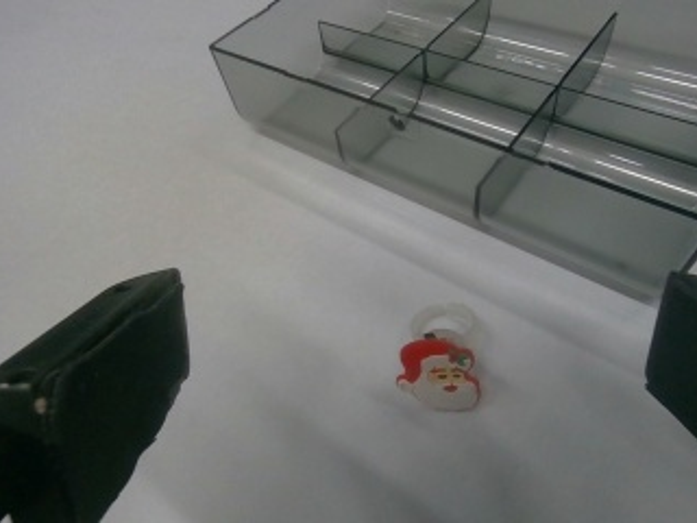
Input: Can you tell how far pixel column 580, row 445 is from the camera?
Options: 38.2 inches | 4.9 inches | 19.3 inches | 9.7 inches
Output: 4.9 inches
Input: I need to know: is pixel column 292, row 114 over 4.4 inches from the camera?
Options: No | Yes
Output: Yes
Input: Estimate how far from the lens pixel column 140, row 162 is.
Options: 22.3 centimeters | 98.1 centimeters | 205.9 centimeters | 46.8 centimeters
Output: 22.3 centimeters
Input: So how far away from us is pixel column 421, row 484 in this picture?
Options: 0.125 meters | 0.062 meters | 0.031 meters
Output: 0.125 meters
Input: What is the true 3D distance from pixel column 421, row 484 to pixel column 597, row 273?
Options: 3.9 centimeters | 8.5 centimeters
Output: 8.5 centimeters
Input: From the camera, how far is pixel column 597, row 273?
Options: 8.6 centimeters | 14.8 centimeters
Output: 14.8 centimeters
